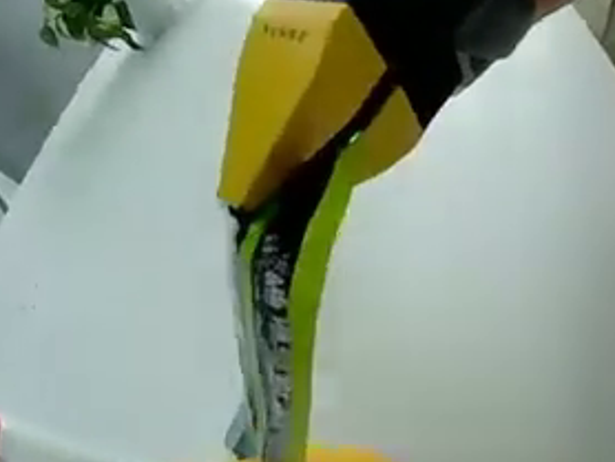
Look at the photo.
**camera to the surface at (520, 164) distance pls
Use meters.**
around 0.191 meters

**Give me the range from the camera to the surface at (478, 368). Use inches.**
around 6.2 inches

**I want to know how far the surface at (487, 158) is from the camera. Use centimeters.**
around 20.4 centimeters

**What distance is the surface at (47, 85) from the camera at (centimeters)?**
around 264.6 centimeters

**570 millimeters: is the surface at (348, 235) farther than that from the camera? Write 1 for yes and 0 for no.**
0

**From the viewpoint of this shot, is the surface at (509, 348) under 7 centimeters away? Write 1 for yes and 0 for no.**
0

